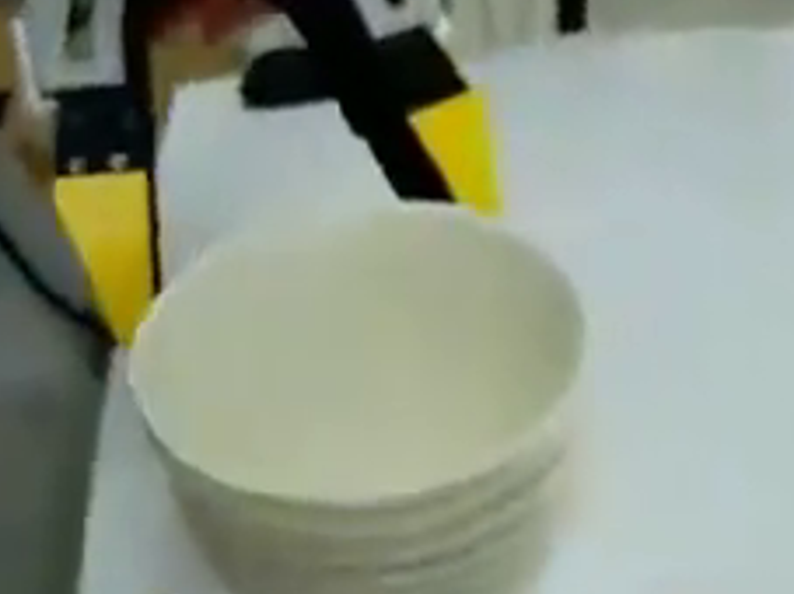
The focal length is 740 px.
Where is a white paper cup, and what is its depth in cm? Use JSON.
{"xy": [428, 330], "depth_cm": 14.1}
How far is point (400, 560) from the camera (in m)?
0.100
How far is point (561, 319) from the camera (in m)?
0.121
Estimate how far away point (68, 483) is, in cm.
26.2
